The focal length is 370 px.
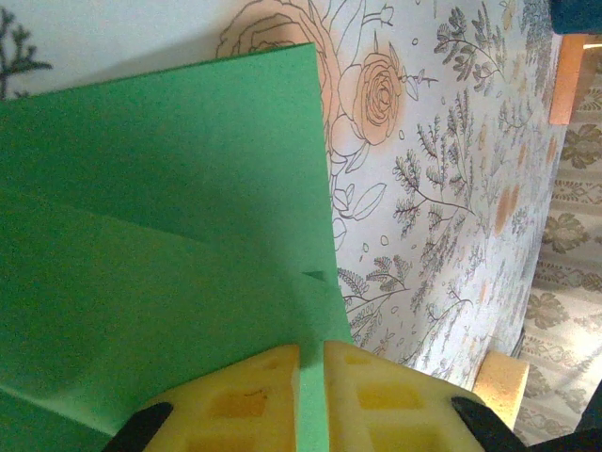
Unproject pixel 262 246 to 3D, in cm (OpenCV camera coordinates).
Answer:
(-0.9, 0.4, 7.9)

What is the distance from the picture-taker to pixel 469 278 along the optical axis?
245 mm

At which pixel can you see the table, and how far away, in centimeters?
(442,188), 16.8 centimeters

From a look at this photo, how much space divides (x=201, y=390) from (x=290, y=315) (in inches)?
1.13

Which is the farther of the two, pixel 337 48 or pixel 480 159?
pixel 480 159

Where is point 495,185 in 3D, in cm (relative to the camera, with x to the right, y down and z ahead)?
(13.1, -2.8, 24.9)

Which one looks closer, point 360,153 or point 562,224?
point 360,153

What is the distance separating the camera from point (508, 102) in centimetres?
23.1

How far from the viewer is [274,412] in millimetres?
60

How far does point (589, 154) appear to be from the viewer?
560mm

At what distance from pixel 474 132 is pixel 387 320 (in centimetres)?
11.1

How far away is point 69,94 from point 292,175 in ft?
0.14

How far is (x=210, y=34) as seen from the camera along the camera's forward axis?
62 mm

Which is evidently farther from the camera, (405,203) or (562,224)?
(562,224)

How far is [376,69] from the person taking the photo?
105 mm

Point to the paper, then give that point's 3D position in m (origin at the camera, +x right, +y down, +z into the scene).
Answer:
(169, 235), at (-0.023, 0.002, 0.063)

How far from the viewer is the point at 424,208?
155mm

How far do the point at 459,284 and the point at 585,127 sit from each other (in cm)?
51.0

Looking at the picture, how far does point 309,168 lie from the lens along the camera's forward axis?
0.276ft
